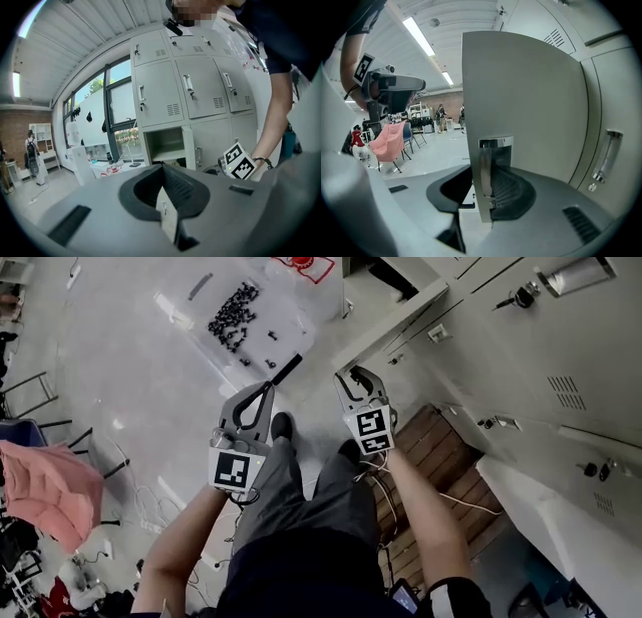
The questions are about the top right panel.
From the lens, the spot at pixel (428, 70) is about 2.24 meters away.
Measured from the camera, the spot at pixel (457, 61) is 2.22 meters away.
The z-distance from the camera to the spot at pixel (428, 110) is 3.78 meters.
The distance from the camera to the spot at pixel (442, 136) is 3.10 meters.
How much farther the spot at pixel (415, 113) is than the spot at pixel (432, 150) from the camera: 1.90 meters.
In camera coordinates, the spot at pixel (437, 105) has a depth of 4.14 meters.
The segment joining the spot at pixel (415, 113) and the spot at pixel (428, 70) has a length of 2.74 meters.
